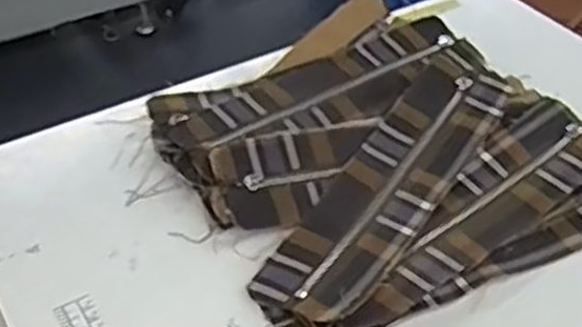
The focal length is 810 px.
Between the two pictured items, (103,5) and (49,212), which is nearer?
(49,212)

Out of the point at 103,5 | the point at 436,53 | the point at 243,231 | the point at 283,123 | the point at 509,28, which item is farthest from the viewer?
the point at 103,5

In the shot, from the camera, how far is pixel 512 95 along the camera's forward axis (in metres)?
0.603

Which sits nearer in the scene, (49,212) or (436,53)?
(49,212)

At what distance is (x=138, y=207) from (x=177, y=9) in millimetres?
1687

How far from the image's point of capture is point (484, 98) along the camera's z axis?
0.596 m

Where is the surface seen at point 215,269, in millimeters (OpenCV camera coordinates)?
(-47, 67, 509)

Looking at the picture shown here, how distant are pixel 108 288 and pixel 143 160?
108 mm

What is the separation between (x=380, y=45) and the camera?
0.639 metres

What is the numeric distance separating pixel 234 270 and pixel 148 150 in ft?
0.389

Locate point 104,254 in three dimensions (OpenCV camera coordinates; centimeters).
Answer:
(-11.8, 5.8, 51.4)

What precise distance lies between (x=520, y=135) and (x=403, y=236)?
0.429 ft

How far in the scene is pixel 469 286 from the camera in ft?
1.617

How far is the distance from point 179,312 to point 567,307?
232mm

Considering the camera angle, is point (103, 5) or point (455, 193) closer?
point (455, 193)

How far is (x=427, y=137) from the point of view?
1.883 feet

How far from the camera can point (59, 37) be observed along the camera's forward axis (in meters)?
1.984

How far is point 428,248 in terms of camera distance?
507 mm

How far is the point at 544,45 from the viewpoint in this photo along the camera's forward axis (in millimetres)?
690

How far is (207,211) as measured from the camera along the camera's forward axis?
0.533 metres

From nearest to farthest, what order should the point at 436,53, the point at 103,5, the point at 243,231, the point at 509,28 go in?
1. the point at 243,231
2. the point at 436,53
3. the point at 509,28
4. the point at 103,5

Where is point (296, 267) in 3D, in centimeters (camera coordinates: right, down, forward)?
(0.3, 6.4, 49.9)

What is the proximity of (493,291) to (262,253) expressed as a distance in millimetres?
143
